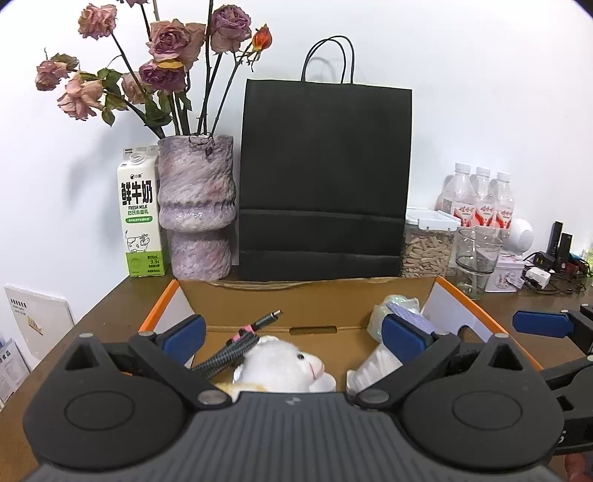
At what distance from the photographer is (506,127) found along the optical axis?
450 mm

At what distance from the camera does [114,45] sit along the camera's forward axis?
394 mm

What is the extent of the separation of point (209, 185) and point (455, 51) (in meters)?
0.57

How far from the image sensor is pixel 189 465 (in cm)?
3.6

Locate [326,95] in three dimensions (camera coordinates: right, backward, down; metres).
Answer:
(0.047, -0.359, -0.224)

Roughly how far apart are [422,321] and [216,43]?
410 mm

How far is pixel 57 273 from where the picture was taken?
1.889 ft

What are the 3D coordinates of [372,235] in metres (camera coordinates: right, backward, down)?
(0.120, -0.417, -0.020)

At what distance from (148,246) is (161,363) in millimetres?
434

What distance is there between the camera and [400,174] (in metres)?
0.38

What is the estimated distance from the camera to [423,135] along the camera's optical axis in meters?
0.47

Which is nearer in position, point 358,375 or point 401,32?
point 358,375

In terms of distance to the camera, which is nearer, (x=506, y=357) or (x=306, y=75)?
(x=506, y=357)

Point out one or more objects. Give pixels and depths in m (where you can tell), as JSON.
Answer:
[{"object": "brown worktop", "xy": [111, 308], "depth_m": 0.351}, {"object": "open cardboard box", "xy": [308, 297], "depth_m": 0.321}, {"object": "black paper bag", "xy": [326, 178], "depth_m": 0.395}, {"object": "milk carton", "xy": [140, 215], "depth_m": 0.425}, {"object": "braided cable", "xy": [241, 339]}, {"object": "white plush toy", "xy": [285, 365], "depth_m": 0.194}]

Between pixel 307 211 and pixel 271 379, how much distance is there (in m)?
0.28

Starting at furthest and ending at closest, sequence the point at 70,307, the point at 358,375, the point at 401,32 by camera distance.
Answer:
the point at 70,307 > the point at 401,32 > the point at 358,375

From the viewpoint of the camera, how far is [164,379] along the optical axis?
0.213ft

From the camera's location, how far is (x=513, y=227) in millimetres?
481
